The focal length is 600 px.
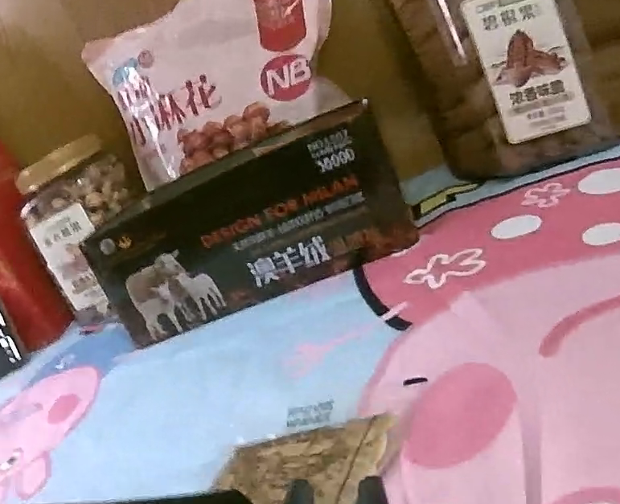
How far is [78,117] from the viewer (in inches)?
22.90

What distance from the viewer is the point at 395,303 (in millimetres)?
293

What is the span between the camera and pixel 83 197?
0.493m

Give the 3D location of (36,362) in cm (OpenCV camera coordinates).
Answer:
(-24.8, 9.2, 49.7)

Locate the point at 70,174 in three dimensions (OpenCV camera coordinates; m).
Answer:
(-0.208, -0.074, 0.496)

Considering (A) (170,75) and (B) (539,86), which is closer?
(B) (539,86)

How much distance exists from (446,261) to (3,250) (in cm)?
40.9

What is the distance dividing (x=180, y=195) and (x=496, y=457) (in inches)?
9.86

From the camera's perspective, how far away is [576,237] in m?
0.273

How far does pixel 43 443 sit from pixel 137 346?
0.095 metres

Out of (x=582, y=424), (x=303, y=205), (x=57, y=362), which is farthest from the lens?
(x=57, y=362)

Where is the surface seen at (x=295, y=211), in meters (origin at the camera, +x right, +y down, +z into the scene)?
(-0.009, -0.024, 0.354)

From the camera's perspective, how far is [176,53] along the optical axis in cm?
49.7

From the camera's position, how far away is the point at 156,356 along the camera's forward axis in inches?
14.62

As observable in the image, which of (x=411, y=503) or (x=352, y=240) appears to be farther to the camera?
(x=352, y=240)

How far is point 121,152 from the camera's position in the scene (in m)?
0.574

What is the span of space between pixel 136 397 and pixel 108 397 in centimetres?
3.0

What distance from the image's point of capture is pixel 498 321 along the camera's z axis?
0.787 ft

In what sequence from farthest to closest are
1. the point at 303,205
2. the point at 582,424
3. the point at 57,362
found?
the point at 57,362 > the point at 303,205 > the point at 582,424

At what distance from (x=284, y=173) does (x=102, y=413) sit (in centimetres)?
17.7

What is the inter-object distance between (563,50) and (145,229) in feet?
0.942

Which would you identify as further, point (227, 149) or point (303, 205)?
point (227, 149)

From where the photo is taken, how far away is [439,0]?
36.2 cm
